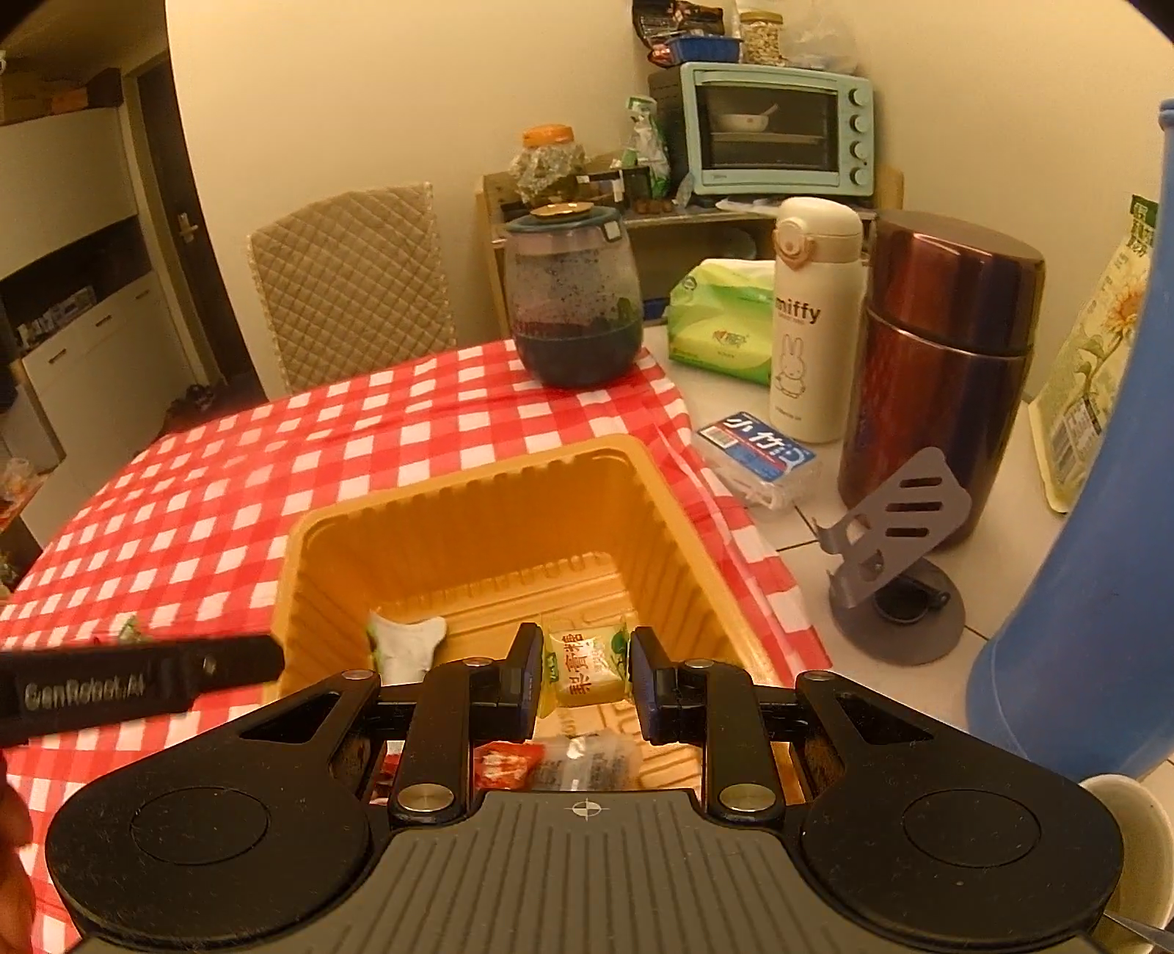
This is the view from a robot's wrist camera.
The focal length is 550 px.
If the left and right halves of the photo were swapped, would the white wrapper end up in the right half?
Answer: yes
Would the dark jar need a longer hook than the yellow-green snack packet at (582, 672) to pull it in to the camera?
Answer: yes
With two side-by-side cameras at this spot, which would have the smaller pixel offset between views: the white wrapper or the dark jar?
Answer: the dark jar
If this shot were displayed mirrored, like a selfie preview, is the white wrapper on the left or right of the white miffy bottle at (811, 315)?
Answer: right
Seen from the camera, is the motion right or left when the hand shifts sideways from where the yellow-green snack packet at (582, 672) is to where the brown flask is?
Answer: right
Suppose the dark jar gets towed away from the white miffy bottle at (811, 315). Which side of the dark jar is at the back, left or right?
Answer: right
